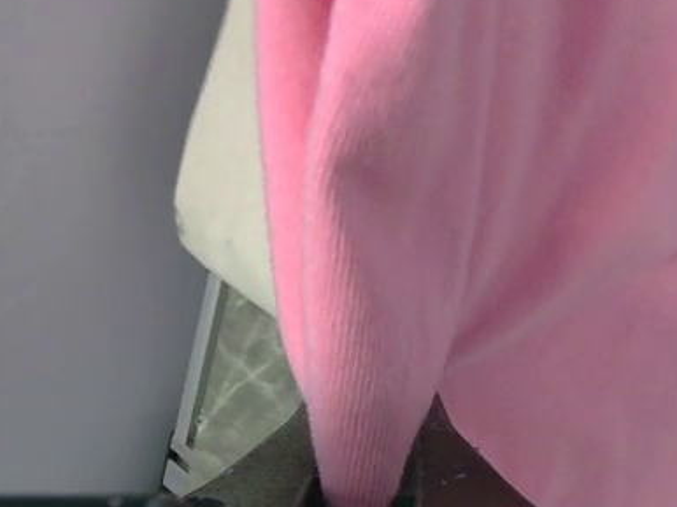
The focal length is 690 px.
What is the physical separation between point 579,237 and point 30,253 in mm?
261

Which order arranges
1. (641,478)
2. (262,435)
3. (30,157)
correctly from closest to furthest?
1. (641,478)
2. (30,157)
3. (262,435)

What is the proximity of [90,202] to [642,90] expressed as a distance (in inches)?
10.43

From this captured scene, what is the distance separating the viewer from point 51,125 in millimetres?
314

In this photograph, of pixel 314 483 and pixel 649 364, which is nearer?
pixel 314 483

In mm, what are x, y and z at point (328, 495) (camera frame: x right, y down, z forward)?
(-1, 28, 79)

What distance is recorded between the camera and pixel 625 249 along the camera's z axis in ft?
0.559

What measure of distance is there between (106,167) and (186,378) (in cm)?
15.6

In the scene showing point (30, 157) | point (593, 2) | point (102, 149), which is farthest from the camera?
point (102, 149)

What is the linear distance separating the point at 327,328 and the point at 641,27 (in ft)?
0.384

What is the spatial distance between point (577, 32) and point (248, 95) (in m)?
0.180

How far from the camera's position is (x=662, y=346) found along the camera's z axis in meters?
0.187

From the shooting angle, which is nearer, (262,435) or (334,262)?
(334,262)

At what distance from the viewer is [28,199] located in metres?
0.321

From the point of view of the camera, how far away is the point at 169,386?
0.435 meters

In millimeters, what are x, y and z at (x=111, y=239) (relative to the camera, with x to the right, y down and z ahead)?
(-113, -6, 361)

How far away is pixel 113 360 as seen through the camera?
1.294 feet

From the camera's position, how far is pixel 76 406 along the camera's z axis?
0.390 m

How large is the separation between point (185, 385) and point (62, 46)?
0.221 metres

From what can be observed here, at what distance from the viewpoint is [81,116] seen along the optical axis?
1.056 ft

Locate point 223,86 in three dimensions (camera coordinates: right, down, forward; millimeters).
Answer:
(-49, -73, 314)

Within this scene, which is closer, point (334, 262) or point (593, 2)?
point (334, 262)

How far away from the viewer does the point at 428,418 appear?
10.8cm
